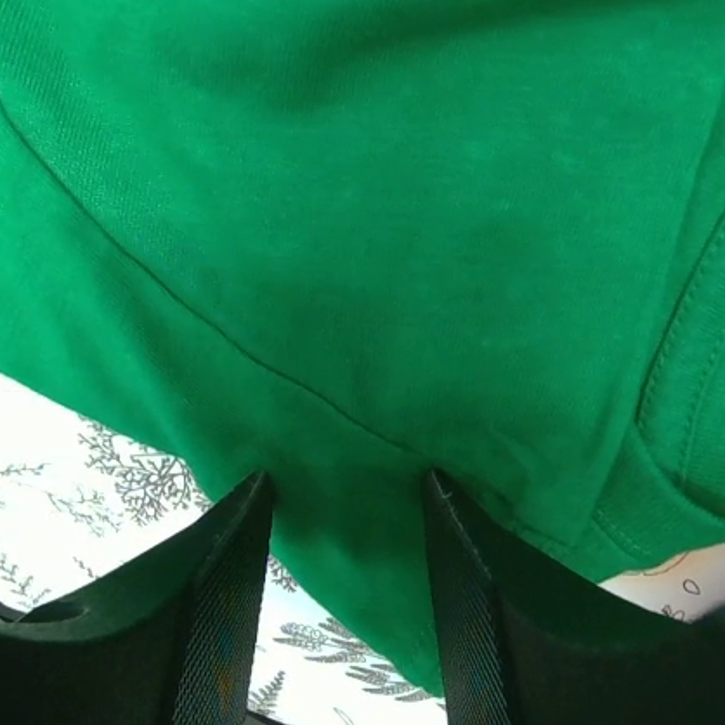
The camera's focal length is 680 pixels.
Check whether the green fabric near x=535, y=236 sits less than 4 inches away from the jaw tips. Return JSON. Answer: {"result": true}
